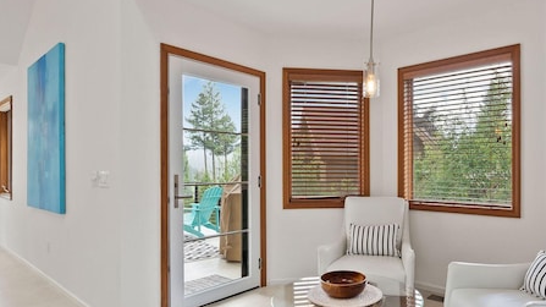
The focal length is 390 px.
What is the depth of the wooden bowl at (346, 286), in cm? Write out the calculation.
Edge pixels: (320, 283), (366, 283)
True span ≈ 23.3 cm
Span in pixels = 366 - 320 = 46 px
Depth = focal length * true span / span in pixels = 390 * 23.3 / 46 = 197.5 cm
